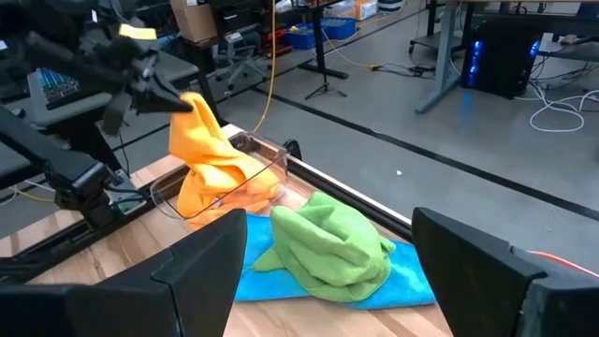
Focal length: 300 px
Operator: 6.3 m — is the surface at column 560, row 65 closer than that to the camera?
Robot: Yes
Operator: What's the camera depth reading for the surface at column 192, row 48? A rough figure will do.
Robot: Approximately 2.3 m
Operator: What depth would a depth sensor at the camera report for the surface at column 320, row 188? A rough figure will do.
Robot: Approximately 0.7 m
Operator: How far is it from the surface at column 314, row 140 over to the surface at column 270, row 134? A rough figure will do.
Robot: Approximately 0.4 m
